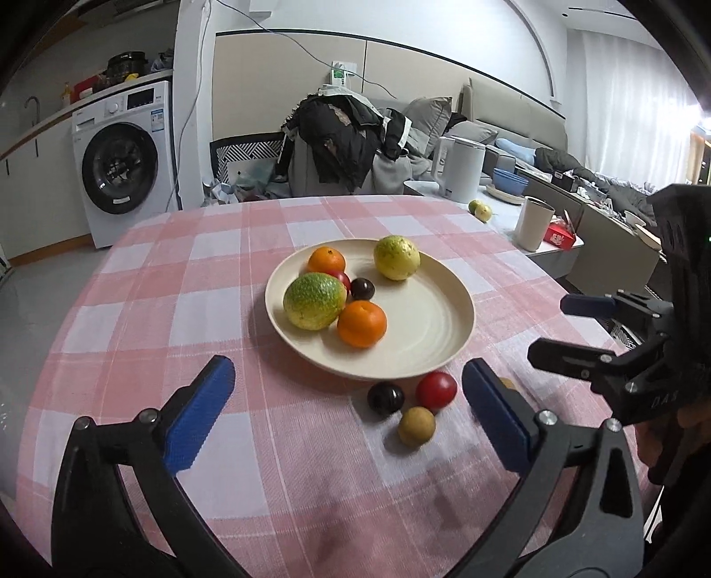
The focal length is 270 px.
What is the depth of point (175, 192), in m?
1.39
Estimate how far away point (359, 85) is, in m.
1.72
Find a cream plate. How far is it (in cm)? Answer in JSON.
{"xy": [428, 310], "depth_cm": 32.3}
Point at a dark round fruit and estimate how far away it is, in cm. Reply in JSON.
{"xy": [386, 398], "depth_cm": 20.2}
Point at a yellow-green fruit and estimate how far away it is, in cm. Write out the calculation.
Location: (314, 298)
Opposite edges: (300, 327), (327, 274)
Apparent span = sqrt((327 - 300)^2 + (327 - 274)^2) = 59 px
Actual span: about 5.8 cm
Distance from the camera = focal length * actual span / apparent span = 270 * 5.8 / 59 = 26.5 cm
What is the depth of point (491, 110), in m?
2.08
